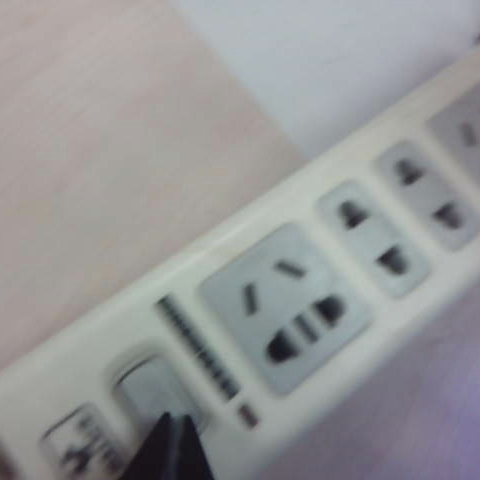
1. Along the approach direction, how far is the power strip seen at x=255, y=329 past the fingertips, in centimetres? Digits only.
2.2
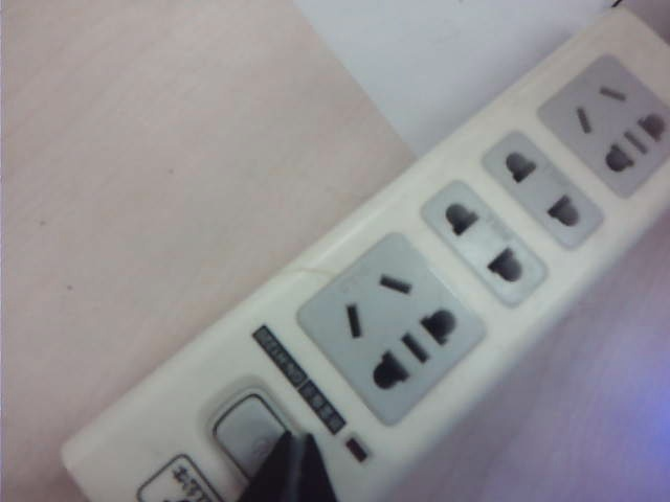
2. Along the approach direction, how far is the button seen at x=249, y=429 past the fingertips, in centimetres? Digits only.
0.6
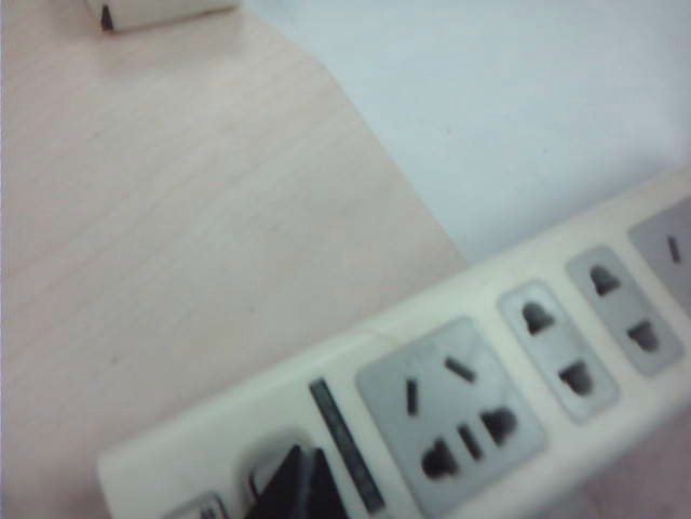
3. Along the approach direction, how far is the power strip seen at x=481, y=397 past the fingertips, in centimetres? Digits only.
1.9
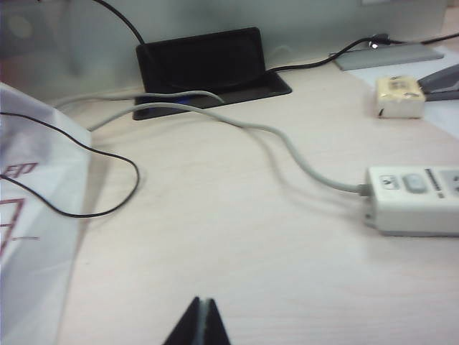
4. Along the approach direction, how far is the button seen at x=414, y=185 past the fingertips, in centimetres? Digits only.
16.4
